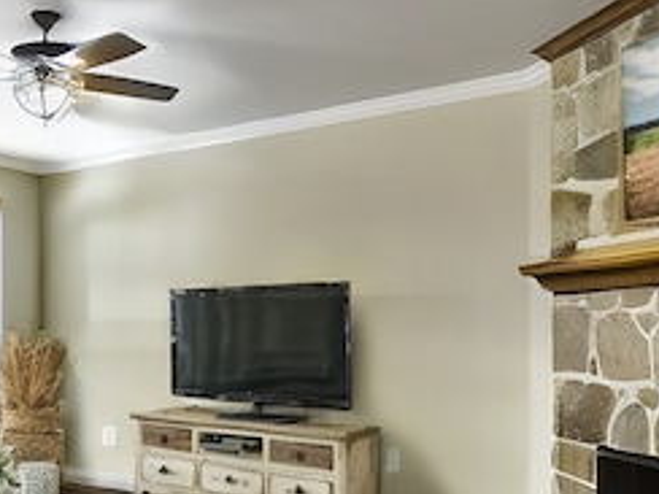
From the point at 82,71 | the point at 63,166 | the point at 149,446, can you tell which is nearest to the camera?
the point at 82,71

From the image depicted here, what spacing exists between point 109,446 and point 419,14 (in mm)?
3872

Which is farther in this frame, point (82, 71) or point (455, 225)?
point (455, 225)

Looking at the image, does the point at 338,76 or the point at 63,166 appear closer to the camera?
the point at 338,76

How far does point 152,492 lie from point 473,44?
3.25m

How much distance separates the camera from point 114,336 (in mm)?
6105

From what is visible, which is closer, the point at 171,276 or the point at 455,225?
the point at 455,225

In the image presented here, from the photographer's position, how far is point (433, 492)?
193 inches

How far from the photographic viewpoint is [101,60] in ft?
10.6

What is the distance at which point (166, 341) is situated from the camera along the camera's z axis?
588 cm

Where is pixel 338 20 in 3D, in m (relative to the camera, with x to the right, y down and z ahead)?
(0.01, -0.98, 3.86)

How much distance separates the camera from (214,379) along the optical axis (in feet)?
17.5

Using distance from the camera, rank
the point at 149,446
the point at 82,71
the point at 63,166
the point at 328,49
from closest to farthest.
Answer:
1. the point at 82,71
2. the point at 328,49
3. the point at 149,446
4. the point at 63,166

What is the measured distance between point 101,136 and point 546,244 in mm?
2976

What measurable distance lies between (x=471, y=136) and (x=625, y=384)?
171 cm

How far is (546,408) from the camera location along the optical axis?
4.59m

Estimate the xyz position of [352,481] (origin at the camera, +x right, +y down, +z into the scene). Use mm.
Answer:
(111, 1321, 4675)

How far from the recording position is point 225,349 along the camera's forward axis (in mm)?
5308

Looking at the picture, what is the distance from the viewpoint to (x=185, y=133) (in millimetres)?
5772

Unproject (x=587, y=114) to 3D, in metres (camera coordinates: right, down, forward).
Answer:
(1.11, -0.57, 4.21)

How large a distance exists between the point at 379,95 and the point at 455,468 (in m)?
2.18

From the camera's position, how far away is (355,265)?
207 inches

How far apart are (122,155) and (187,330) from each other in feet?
5.08
